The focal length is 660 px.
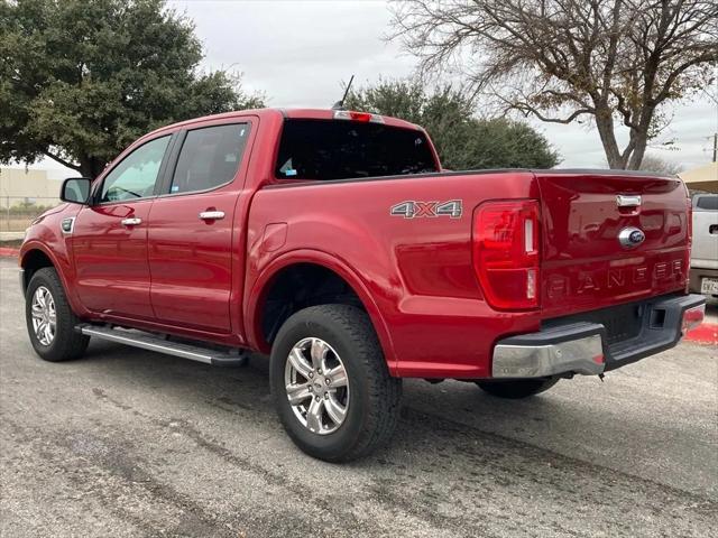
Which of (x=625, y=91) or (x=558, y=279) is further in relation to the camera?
(x=625, y=91)

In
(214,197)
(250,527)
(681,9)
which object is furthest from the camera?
(681,9)

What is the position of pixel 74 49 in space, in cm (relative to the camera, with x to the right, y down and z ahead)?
(-707, -546, 1652)

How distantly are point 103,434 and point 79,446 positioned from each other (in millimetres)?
210

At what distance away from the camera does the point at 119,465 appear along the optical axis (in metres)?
3.49

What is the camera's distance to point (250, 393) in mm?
4840

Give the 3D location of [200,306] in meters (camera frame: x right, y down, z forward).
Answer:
(-1.00, 0.24, 4.17)

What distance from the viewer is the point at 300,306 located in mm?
4137

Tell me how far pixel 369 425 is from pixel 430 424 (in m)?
1.03

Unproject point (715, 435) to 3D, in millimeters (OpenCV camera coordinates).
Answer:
(2211, 1034, 4121)

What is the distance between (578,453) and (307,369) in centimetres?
161

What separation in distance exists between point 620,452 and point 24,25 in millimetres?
18052

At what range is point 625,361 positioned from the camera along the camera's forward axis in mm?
3279

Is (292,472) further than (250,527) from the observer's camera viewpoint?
Yes

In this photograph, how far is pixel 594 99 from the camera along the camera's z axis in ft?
46.0

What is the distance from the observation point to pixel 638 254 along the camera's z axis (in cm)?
346

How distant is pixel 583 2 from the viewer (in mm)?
13383

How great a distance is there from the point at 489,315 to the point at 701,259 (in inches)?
262

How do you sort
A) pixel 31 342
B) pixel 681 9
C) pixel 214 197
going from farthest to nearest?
pixel 681 9 → pixel 31 342 → pixel 214 197

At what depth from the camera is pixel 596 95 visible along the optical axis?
546 inches

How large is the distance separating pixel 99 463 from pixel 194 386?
155 centimetres

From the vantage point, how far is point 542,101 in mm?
15195

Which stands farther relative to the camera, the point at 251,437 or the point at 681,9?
the point at 681,9
